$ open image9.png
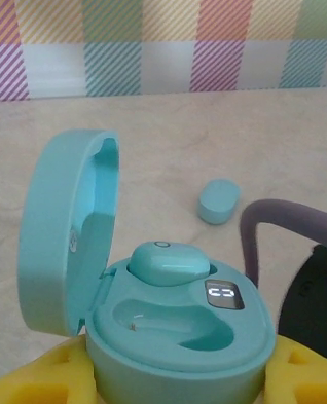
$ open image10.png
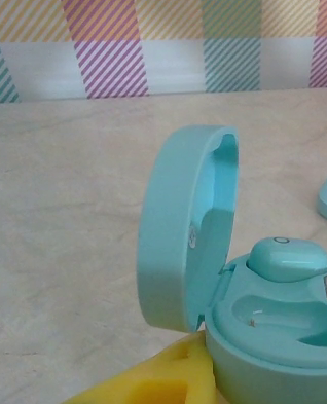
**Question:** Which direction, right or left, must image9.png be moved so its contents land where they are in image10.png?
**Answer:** right

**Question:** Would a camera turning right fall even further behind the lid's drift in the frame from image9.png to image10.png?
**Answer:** no

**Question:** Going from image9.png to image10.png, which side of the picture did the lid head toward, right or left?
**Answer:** right

